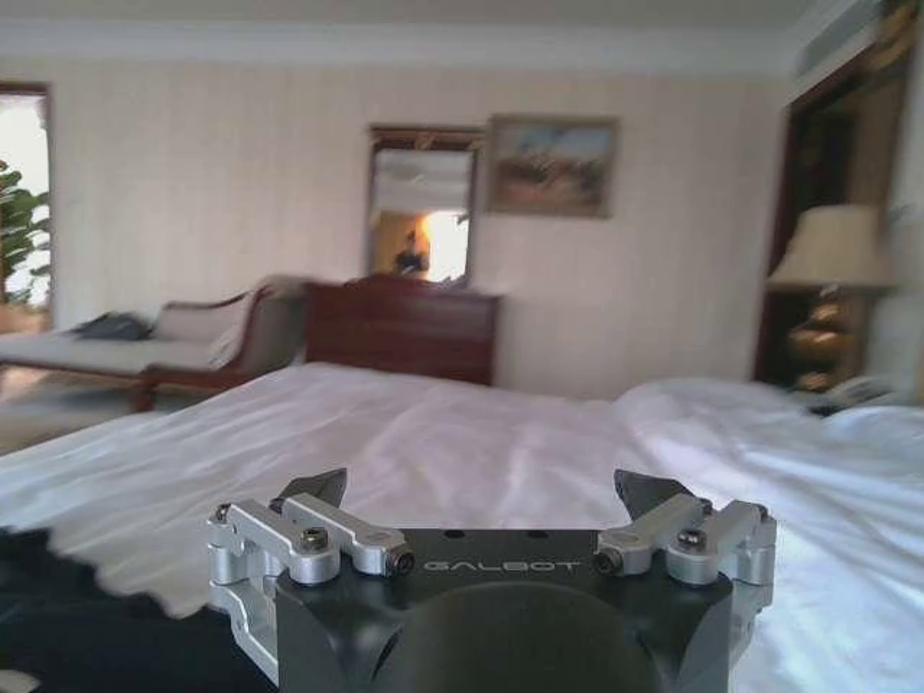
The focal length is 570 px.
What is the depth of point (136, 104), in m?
3.77
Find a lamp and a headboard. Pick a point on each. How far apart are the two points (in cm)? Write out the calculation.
Lamp: pixel (835, 256), depth ≈ 203.9 cm
Headboard: pixel (396, 325), depth ≈ 322.9 cm
Difference in the image plane ≈ 173.0 cm
Depth difference = 322.9 - 203.9 = 119.0 cm
Straight-line distance = sqrt(difference in the image plane^2 + depth difference^2) = sqrt(173.0^2 + 119.0^2) = 210.0 cm
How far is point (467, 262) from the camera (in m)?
3.56
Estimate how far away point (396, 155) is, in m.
3.53
